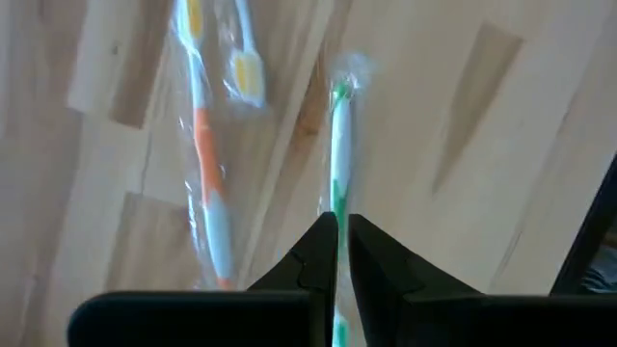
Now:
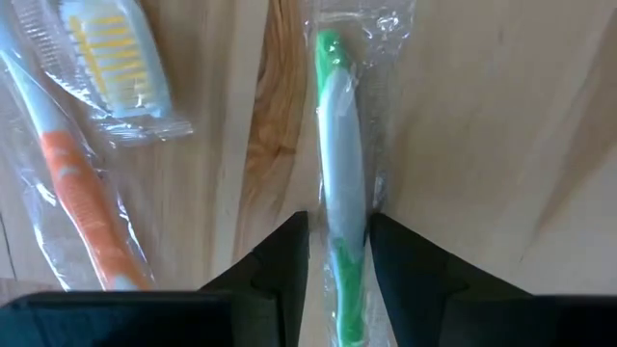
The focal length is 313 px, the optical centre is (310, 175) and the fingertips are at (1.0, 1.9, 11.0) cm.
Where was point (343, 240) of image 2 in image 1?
[337, 181]
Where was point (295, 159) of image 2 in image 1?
[316, 138]
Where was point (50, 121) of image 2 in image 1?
[202, 102]
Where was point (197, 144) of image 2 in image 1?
[268, 123]
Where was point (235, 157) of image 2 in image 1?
[286, 134]
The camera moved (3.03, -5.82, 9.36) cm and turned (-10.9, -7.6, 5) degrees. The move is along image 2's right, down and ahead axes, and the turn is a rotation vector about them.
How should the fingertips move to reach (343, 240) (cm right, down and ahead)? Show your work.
In image 1: (337, 181)
Lens distortion: small
Without the rotation = (337, 181) rotated by (10.9, 7.6, -5) degrees = (378, 116)
Shift in y = 116 - 240 = -124 px
Pixels from centre = 116 - 175 = -59 px
Depth = (focal length * move down - pixels from centre * move ahead) / shift = (313 * (-5.82) - (-59) * 9.36) / (-124) = (-1821.66 - (-552.24)) / (-124) = -1269.42 / (-124) = 10.2 cm
Right of the camera = (x - centre x) * depth / focal length = (343 - 310) * 10.2 / 313 = 1.1 cm
Down from the camera = (y - centre y) * depth / focal length = (240 - 175) * 10.2 / 313 = 2.1 cm
From the fingertips = (right, down, depth) - fingertips = (1.1, 2.1, 10.2) - (1.0, 1.9, 11.0) = (0.1, 0.2, -0.8) cm
If I closed now, would that point be between the fingertips? yes
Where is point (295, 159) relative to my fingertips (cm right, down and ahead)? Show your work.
In image 1: (316, 138)
Lens distortion: small
Without the rotation = (316, 138) rotated by (10.9, 7.6, -5) degrees = (353, 72)
Shift in y = 72 - 159 = -87 px
Pixels from centre = 72 - 175 = -103 px
Depth = (focal length * move down - pixels from centre * move ahead) / shift = (313 * (-5.82) - (-103) * 9.36) / (-87) = (-1821.66 - (-964.08)) / (-87) = -857.58 / (-87) = 9.9 cm
Right of the camera = (x - centre x) * depth / focal length = (295 - 310) * 9.9 / 313 = -0.5 cm
Down from the camera = (y - centre y) * depth / focal length = (159 - 175) * 9.9 / 313 = -0.5 cm
From the fingertips = (right, down, depth) - fingertips = (-0.5, -0.5, 9.9) - (1.0, 1.9, 11.0) = (-1.5, -2.4, -1.1) cm
If I closed now, would that point be between the fingertips? no
